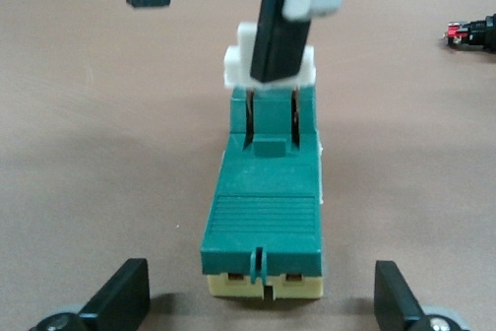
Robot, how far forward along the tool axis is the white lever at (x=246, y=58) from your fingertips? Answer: ~1.3 cm
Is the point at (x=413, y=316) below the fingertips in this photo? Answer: yes
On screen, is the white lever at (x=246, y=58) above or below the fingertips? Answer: above
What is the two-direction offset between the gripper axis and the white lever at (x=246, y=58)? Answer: left: 0.7 cm and up: 9.7 cm
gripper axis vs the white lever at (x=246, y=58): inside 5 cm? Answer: no
